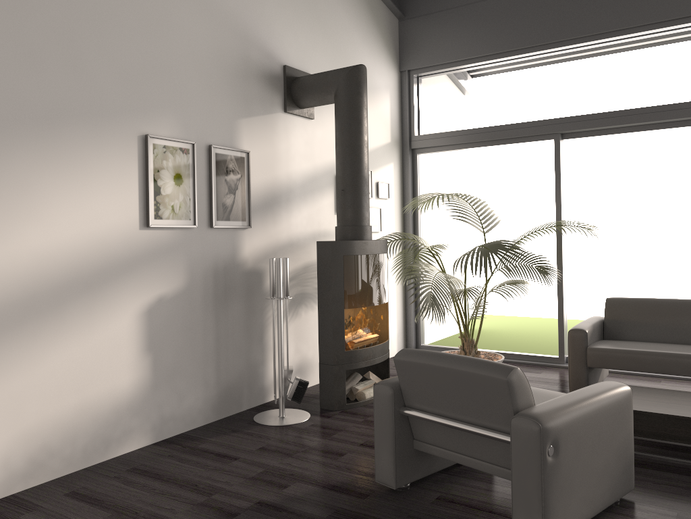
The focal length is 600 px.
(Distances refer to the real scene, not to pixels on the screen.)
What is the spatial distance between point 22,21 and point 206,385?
8.11 feet

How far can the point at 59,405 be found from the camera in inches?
127

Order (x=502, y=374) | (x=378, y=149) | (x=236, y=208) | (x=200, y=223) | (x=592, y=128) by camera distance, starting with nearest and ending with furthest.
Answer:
(x=502, y=374) → (x=200, y=223) → (x=236, y=208) → (x=592, y=128) → (x=378, y=149)

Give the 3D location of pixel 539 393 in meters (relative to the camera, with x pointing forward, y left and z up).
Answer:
(3.14, -1.02, -0.82)

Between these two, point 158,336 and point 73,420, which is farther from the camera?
point 158,336

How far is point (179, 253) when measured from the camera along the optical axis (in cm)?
394

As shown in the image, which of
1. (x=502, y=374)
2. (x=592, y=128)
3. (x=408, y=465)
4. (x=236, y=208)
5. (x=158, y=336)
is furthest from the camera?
(x=592, y=128)

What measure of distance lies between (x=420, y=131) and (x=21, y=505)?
16.6 feet

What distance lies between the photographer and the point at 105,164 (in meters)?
3.49

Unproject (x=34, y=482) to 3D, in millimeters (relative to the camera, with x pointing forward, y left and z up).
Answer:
(3103, 1616, -1274)

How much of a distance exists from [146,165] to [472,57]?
12.2 feet

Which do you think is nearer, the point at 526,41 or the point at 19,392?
the point at 19,392

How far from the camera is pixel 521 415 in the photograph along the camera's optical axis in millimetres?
2387

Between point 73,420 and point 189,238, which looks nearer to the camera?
point 73,420

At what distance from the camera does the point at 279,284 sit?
13.8 feet

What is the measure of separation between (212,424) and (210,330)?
0.63m

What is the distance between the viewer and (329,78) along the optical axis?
15.4ft

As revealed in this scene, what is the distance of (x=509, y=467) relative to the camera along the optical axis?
101 inches

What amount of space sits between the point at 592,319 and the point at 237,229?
118 inches

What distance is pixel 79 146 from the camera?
11.0ft

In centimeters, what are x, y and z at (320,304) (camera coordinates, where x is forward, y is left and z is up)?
(442, 19, -50)

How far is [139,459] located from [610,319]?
3763 millimetres

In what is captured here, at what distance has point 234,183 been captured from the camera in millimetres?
4354
